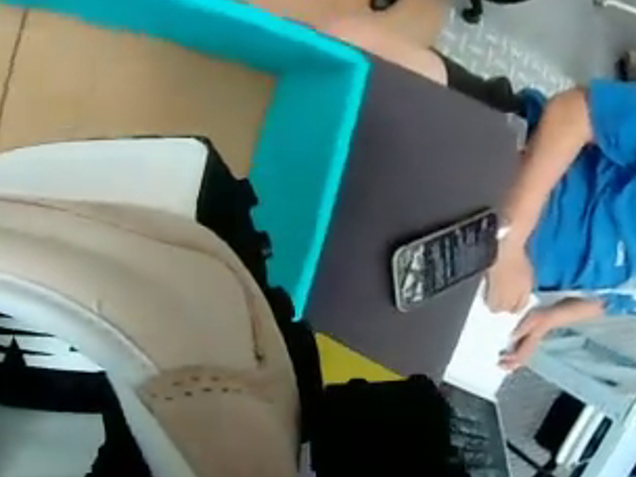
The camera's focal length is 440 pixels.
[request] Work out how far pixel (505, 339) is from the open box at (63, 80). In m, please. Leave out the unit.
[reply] 0.903
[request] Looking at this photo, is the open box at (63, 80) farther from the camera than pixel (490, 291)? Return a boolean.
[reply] False
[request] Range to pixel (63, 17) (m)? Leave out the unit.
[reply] 0.257
